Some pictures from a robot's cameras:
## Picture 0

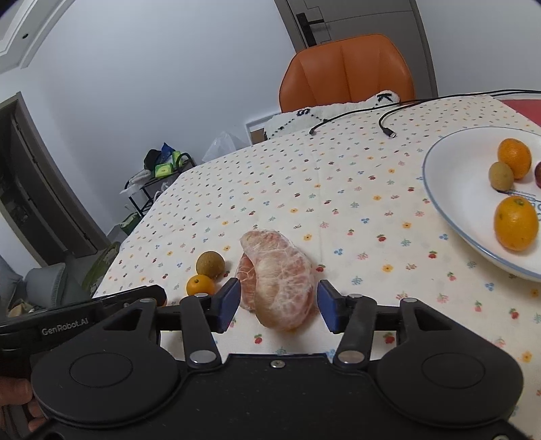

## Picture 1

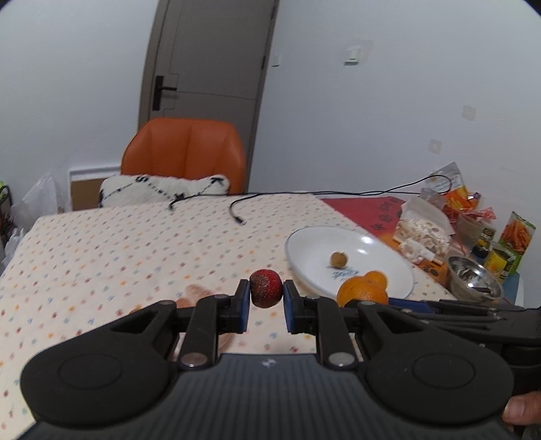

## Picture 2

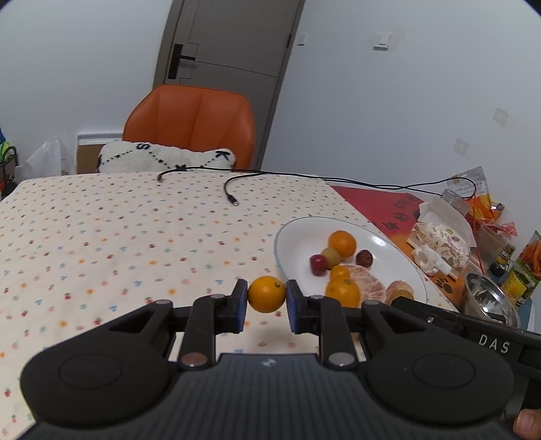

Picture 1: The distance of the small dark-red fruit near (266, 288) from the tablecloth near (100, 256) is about 0.30 m.
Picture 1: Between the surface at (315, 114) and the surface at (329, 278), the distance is 1.19 m.
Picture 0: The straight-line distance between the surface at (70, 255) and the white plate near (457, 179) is 3.81 m.
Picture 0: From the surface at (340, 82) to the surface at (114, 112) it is 1.83 m.
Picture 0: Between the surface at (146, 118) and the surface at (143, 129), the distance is 0.10 m.
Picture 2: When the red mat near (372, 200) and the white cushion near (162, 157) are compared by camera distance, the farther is the white cushion.
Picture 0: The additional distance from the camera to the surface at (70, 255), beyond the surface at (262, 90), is 1.04 m.
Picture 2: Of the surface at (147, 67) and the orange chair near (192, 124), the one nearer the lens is the orange chair near (192, 124).
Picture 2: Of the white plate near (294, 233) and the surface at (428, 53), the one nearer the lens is the white plate near (294, 233).
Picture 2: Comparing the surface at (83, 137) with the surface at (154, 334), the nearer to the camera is the surface at (154, 334).
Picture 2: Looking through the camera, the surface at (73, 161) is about 1.19 m away.
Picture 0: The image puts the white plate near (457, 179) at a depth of 0.19 m.
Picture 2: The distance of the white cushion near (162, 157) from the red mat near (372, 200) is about 0.65 m.
